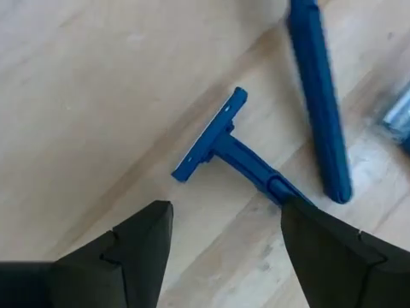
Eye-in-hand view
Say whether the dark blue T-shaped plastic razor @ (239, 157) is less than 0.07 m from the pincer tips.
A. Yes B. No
A. Yes
